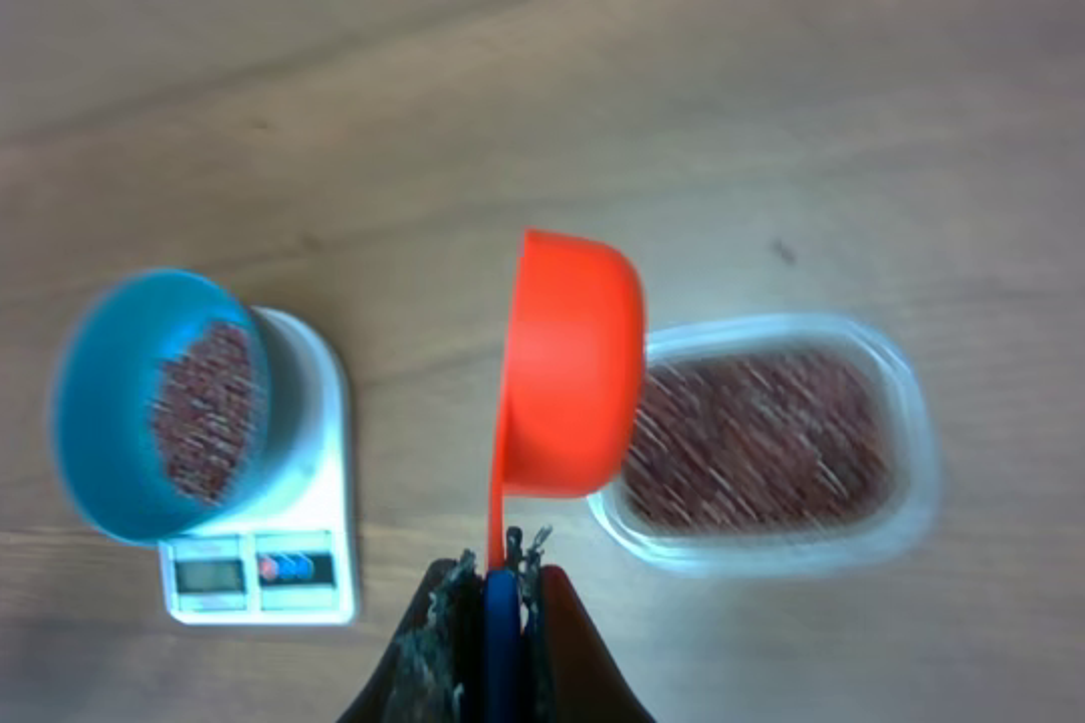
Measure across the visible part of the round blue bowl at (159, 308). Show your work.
Physical size: about 16.9 cm
Edges: (161, 270), (161, 539)
Apparent size = 539 - 270 = 269 px
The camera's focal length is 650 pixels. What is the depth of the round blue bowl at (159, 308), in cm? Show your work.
Distance = focal length * physical size / apparent size = 650 * 16.9 / 269 = 40.8 cm
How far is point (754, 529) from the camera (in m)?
0.343
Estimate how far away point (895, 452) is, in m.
0.315
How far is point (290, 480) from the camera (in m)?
0.435
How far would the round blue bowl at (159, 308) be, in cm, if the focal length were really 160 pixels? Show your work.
Distance = focal length * physical size / apparent size = 160 * 16.9 / 269 = 10.1 cm
